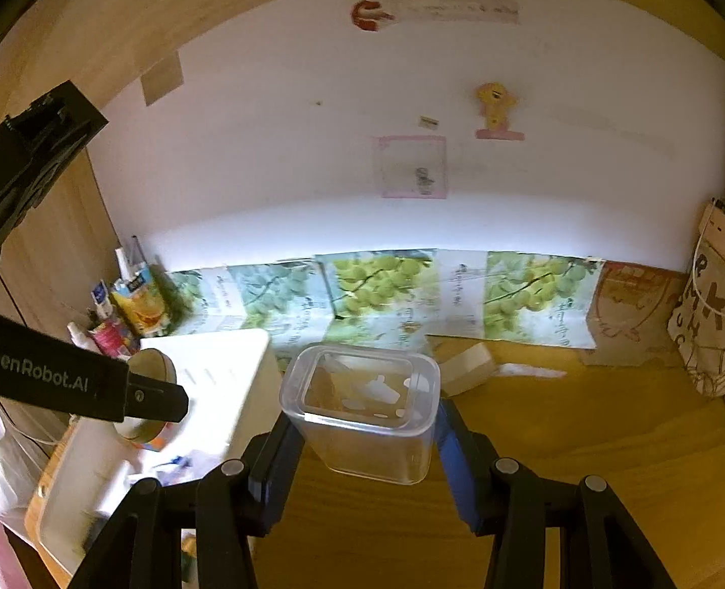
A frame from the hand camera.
Length of the straight line joining pixel column 196, row 289 and pixel column 575, row 315 in centimeters?
Answer:
61.0cm.
What's the straight distance from pixel column 192, row 192 over to pixel column 268, row 286 in centimeters?
Answer:
19.0cm.
camera to pixel column 369, row 543 distance pls
Use centimeters.
Answer:
19.3cm.
I want to know how far pixel column 307, row 278 is from the camera. Use centimeters.
Answer:
43.1cm.
For this image, determine the depth of pixel column 192, row 192. Use centimeters.
Answer:
39.4cm.
